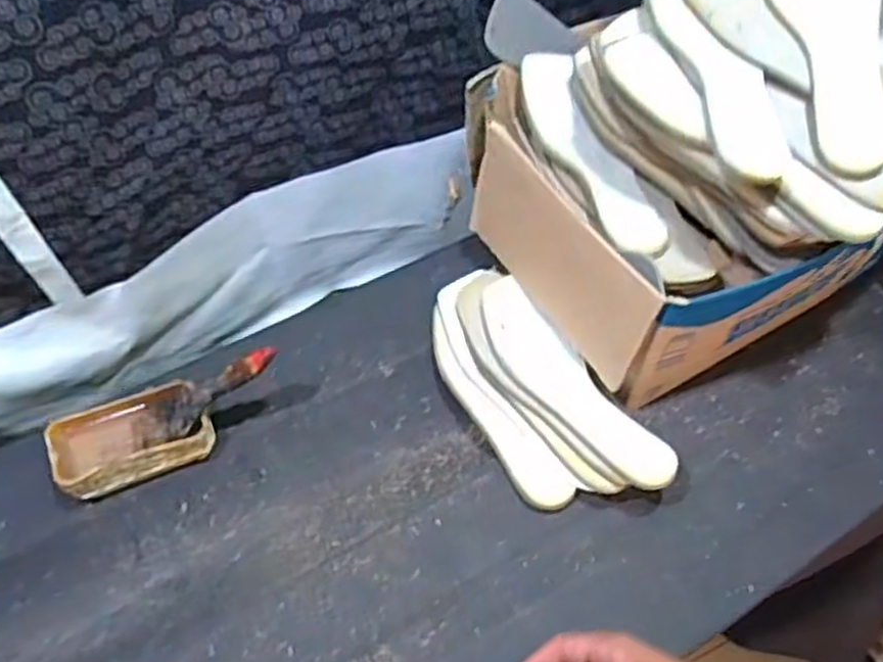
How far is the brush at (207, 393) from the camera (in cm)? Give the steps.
Opposite edges: (141, 438), (275, 350)
Real span across the line of sight ≈ 13.6 cm
Apparent span = √((275 - 141)² + (438 - 350)²) = 160 px
Focal length ≈ 760 px
Distance = focal length × real span / apparent span = 760 × 13.6 / 160 = 64.6 cm
